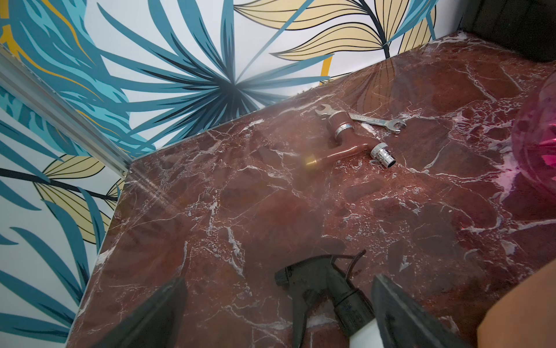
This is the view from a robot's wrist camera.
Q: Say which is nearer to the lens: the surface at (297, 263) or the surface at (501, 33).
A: I'd say the surface at (297, 263).
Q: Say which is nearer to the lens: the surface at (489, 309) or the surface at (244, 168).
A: I'd say the surface at (489, 309).
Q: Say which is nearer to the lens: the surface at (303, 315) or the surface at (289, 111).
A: I'd say the surface at (303, 315).
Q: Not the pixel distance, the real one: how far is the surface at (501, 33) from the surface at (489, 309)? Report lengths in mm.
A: It's about 438 millimetres.
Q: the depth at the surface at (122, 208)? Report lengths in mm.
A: 352 millimetres, roughly.
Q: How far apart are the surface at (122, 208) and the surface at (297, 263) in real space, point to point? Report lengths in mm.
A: 339 millimetres
